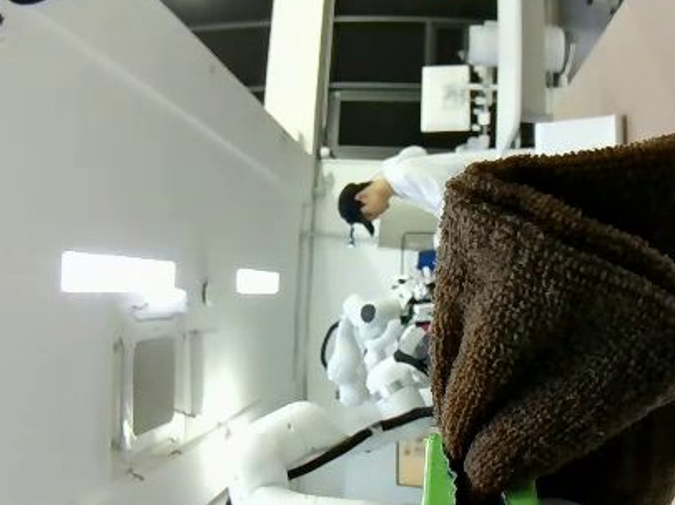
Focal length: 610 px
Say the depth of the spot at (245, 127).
436 centimeters
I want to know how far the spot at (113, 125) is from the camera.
267 centimeters
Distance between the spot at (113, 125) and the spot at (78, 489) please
166 centimeters
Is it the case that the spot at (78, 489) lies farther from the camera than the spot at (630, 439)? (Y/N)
Y
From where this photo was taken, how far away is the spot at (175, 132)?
330 centimeters
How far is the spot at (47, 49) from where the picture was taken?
212 centimeters
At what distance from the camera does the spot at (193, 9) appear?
574 centimeters
